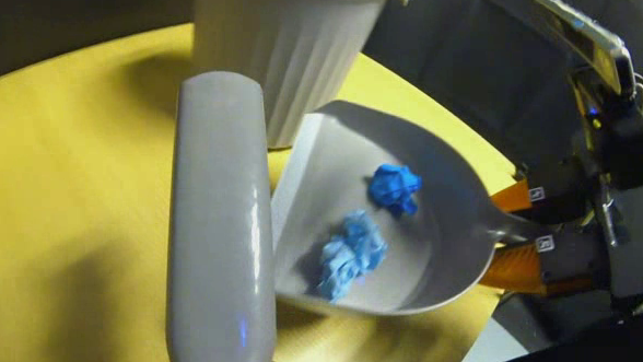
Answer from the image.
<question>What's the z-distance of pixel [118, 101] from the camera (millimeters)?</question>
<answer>That's 300 mm.</answer>
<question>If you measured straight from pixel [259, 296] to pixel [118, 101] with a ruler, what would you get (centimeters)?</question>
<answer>Roughly 30.1 cm.</answer>
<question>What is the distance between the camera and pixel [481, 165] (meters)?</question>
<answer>The camera is 0.493 m from pixel [481, 165].</answer>
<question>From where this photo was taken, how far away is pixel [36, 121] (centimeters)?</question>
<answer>About 23.7 cm from the camera.</answer>
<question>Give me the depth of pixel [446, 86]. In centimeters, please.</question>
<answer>79.0 cm.</answer>
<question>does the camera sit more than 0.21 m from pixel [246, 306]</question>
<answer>no</answer>
